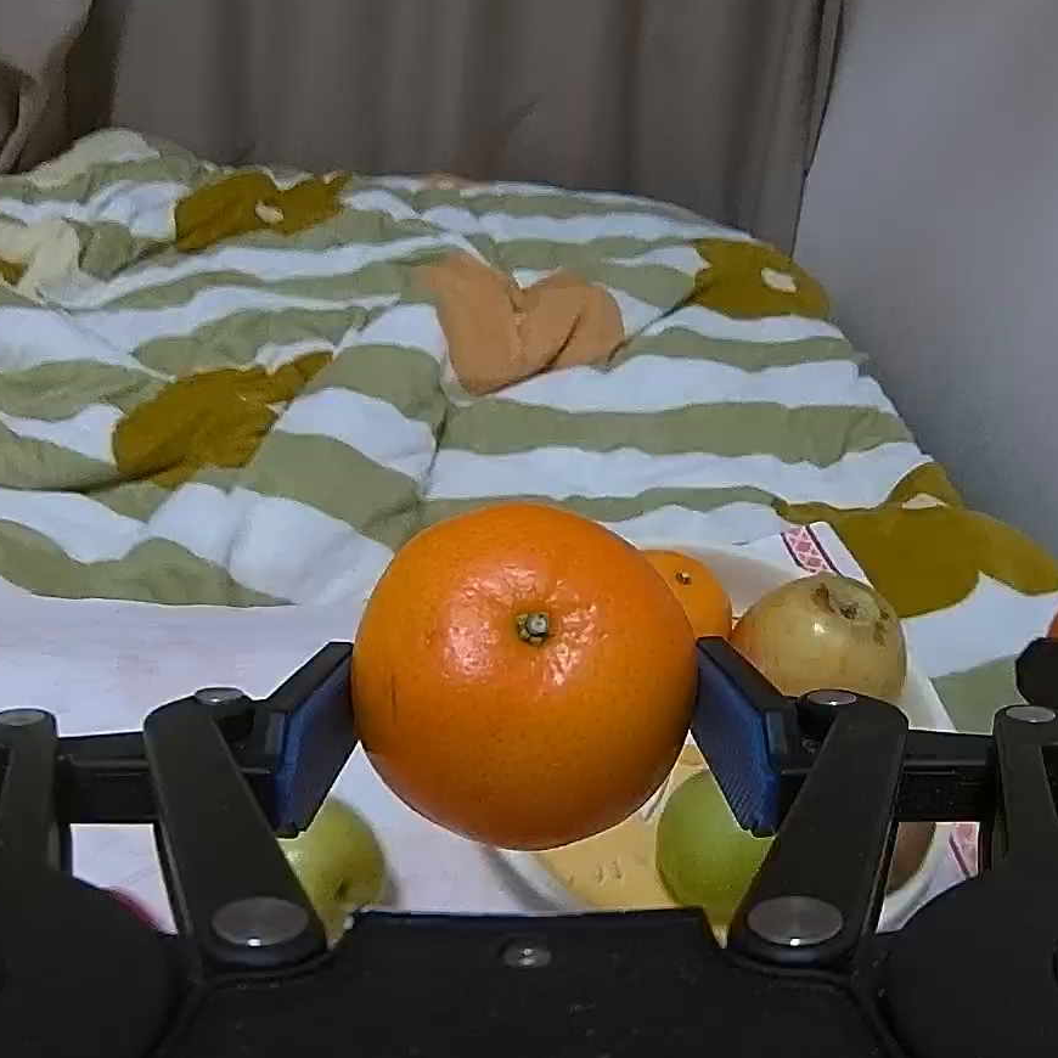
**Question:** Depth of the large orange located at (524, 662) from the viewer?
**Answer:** 125 mm

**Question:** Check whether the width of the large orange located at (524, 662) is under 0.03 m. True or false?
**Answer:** false

